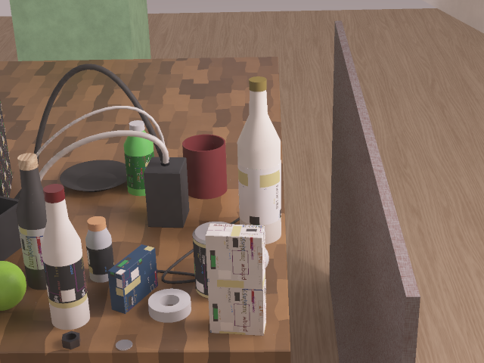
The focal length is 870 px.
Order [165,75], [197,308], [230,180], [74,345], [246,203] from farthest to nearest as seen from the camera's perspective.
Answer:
[165,75], [230,180], [246,203], [197,308], [74,345]

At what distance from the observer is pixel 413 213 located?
328.9 centimetres

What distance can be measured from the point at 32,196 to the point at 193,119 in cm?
77.9

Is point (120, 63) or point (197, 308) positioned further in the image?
point (120, 63)

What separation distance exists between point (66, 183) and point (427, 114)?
8.893 feet

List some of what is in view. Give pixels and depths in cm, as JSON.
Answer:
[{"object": "plate", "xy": [94, 175], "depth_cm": 184.6}]

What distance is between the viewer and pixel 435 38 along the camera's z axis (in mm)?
5271

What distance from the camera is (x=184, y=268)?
4.961 ft

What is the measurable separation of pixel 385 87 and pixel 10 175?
3010 millimetres

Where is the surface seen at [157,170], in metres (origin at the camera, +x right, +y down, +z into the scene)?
(-0.154, -0.020, 1.599)

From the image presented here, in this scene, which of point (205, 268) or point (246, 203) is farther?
point (246, 203)

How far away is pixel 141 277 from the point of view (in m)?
1.41

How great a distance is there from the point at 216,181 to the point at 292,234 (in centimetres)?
146.9

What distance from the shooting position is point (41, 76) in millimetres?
2443

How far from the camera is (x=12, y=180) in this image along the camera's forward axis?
1.84m

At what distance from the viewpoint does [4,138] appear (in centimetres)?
179.1

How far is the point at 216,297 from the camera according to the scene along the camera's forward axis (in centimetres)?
131.0

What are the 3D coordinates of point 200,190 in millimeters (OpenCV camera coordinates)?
(-82, 19, 1737)
